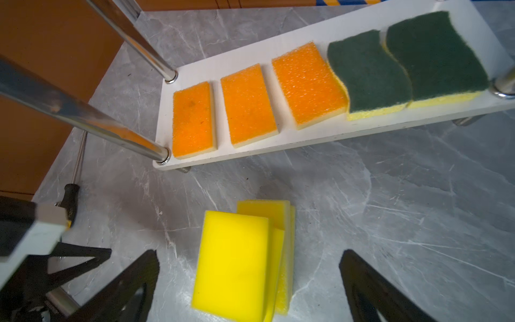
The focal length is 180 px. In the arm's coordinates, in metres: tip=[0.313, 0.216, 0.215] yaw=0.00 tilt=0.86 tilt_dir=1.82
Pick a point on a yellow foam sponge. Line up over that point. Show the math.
Yellow foam sponge: pixel (229, 290)
Going straight down, the gripper lands at: (281, 246)
Offset right in the picture ~ -0.047 m
Offset up in the picture ~ -0.035 m
Picture right, in the arm's axes = (cos(yaw), sin(yaw)) = (cos(0.00), sin(0.00)) = (1.000, 0.000)
Picture up, in the arm's axes = (-sin(yaw), cos(yaw)) = (0.000, 1.000)
Move = offset right * picture right + offset up * picture up = -0.047 * (1.000, 0.000) + (-0.035) * (0.000, 1.000) = (-0.047, -0.035) m
Goal = tip + move = (0.313, 0.216) + (-0.047, -0.035) = (0.266, 0.181) m
Length of the move = sqrt((-0.047)**2 + (-0.035)**2) = 0.059 m
Lined up already (within 0.02 m)? 0.059 >= 0.02, so no
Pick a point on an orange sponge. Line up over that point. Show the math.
Orange sponge: pixel (317, 99)
Going straight down, the gripper lands at: (281, 246)
Offset right in the picture ~ 0.055 m
Offset up in the picture ~ 0.168 m
Picture right, in the arm's axes = (cos(yaw), sin(yaw)) = (cos(0.00), sin(0.00)) = (1.000, 0.000)
Picture up, in the arm's axes = (-sin(yaw), cos(yaw)) = (0.000, 1.000)
Move = offset right * picture right + offset up * picture up = 0.055 * (1.000, 0.000) + 0.168 * (0.000, 1.000) = (0.055, 0.168) m
Goal = tip + move = (0.313, 0.216) + (0.055, 0.168) = (0.368, 0.384) m
Length of the move = sqrt(0.055**2 + 0.168**2) = 0.177 m
Lined up already (within 0.02 m)? 0.177 >= 0.02, so no
